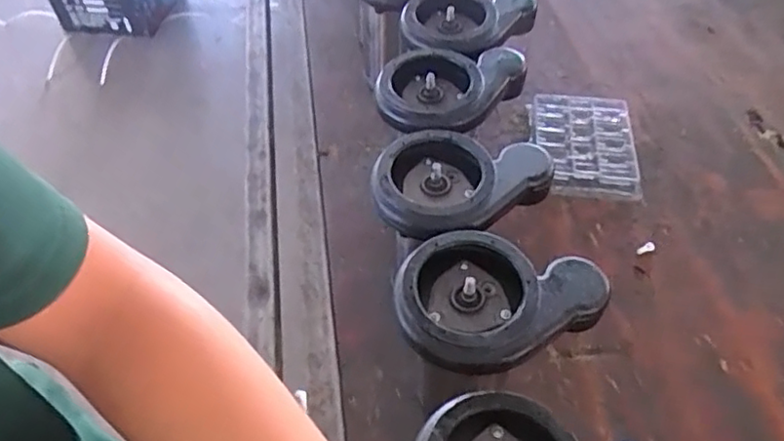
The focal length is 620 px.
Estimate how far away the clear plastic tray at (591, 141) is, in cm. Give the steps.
Opposite edges: (529, 140), (634, 140)
Actual size: about 14.2 cm
Apparent size = 634 - 529 = 105 px
Depth = focal length * actual size / apparent size = 620 * 14.2 / 105 = 83.8 cm
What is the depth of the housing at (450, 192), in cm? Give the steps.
Opposite edges: (371, 193), (553, 164)
Actual size: about 17.2 cm
Apparent size = sqrt((553 - 371)^2 + (193 - 164)^2) = 184 px
Depth = focal length * actual size / apparent size = 620 * 17.2 / 184 = 58.0 cm
